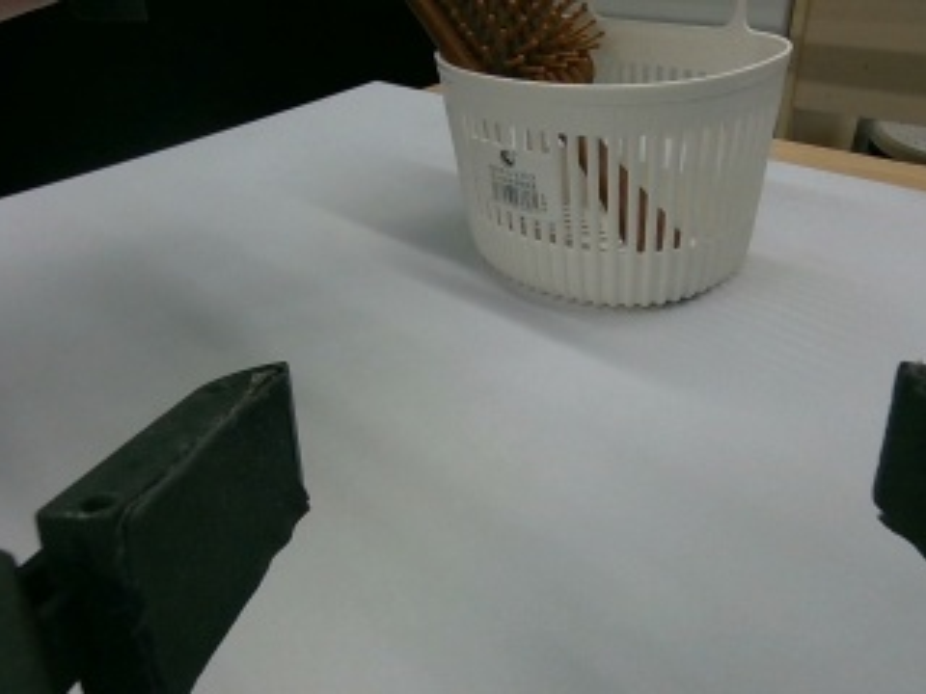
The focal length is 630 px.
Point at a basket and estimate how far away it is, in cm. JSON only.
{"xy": [612, 166], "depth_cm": 24.5}
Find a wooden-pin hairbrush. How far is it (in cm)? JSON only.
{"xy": [522, 39], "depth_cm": 29.2}
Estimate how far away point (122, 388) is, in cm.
26.8
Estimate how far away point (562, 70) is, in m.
0.300
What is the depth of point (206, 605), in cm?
6.6
